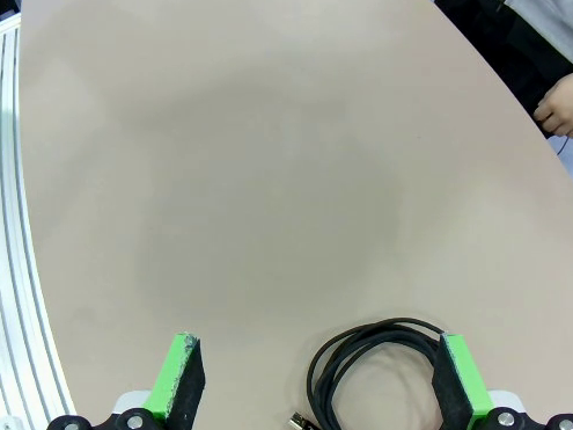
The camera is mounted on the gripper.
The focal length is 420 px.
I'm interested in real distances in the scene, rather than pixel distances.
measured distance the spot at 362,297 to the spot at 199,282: 5.7 in
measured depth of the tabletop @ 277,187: 15.9 in
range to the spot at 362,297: 14.2 in
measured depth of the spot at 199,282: 14.1 in
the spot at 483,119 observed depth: 18.2 in
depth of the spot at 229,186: 15.8 in
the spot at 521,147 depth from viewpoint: 17.7 in
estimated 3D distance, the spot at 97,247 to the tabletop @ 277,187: 7.2 in
